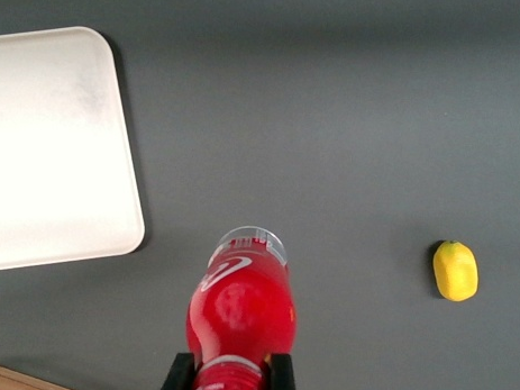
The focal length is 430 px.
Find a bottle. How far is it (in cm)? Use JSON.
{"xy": [239, 302], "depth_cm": 17.6}
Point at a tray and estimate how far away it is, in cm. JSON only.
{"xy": [2, 162], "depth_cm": 51.2}
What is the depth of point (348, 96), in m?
0.516
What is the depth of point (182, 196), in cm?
53.6
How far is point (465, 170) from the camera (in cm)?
55.0
